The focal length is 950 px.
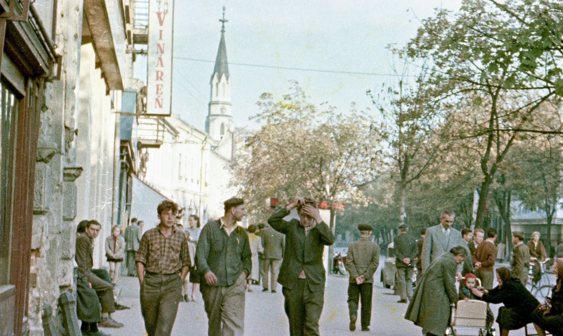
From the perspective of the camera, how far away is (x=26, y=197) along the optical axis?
8.14 m

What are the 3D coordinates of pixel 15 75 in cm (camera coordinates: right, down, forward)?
(-211, -73, 750)

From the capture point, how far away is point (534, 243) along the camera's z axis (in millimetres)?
26348

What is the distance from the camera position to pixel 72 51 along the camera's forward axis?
11.6 meters

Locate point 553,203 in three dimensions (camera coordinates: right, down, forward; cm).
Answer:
(1374, 179, 4776)

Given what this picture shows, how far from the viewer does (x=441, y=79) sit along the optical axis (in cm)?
1845

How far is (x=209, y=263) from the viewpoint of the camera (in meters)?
10.2

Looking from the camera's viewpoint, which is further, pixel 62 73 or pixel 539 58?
pixel 539 58

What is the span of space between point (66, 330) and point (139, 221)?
1643cm

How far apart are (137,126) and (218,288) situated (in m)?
28.5

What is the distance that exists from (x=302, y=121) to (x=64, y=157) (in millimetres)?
38322

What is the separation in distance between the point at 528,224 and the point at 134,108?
4702 cm

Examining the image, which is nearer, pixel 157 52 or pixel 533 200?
pixel 157 52

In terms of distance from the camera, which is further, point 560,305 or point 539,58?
point 539,58

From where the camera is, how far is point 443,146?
34.7m

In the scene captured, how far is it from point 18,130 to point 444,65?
39.3 ft

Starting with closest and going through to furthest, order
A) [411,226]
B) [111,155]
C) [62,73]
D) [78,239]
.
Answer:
[62,73], [78,239], [111,155], [411,226]

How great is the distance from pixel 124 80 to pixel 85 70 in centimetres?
734

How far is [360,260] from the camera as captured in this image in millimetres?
14912

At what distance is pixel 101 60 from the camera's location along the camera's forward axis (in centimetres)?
2028

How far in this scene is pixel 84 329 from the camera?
12553 mm

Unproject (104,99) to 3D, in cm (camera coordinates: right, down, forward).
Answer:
(-428, -166, 2290)

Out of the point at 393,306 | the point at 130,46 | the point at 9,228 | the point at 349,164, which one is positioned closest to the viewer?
the point at 9,228
